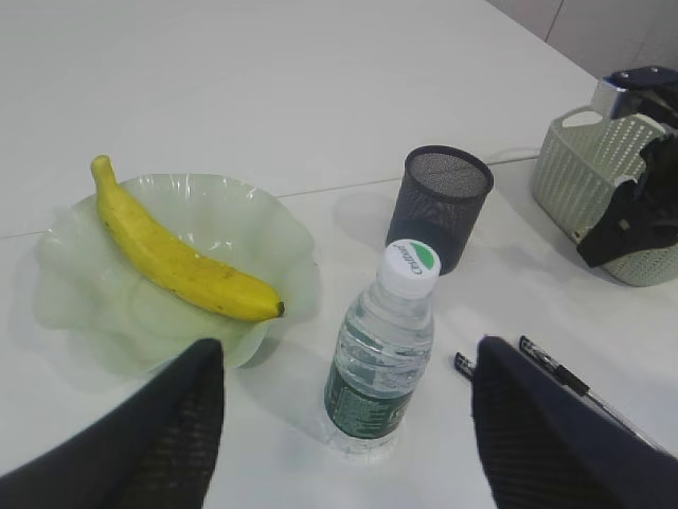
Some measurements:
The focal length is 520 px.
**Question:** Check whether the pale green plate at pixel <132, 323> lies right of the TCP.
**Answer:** No

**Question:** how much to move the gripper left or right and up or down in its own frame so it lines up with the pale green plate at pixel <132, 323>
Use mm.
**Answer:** Left: 174 mm; down: 147 mm

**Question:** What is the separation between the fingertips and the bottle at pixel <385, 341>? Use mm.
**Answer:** Around 183 mm

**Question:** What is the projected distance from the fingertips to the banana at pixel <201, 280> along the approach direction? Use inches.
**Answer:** Around 11.2 in

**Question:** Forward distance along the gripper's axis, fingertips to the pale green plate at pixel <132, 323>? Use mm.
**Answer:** Around 273 mm

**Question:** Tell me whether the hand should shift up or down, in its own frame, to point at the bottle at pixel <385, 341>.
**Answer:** Down

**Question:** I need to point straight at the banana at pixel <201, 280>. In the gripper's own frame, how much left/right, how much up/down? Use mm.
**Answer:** Left: 118 mm; down: 113 mm

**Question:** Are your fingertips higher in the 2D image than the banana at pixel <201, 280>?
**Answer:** No

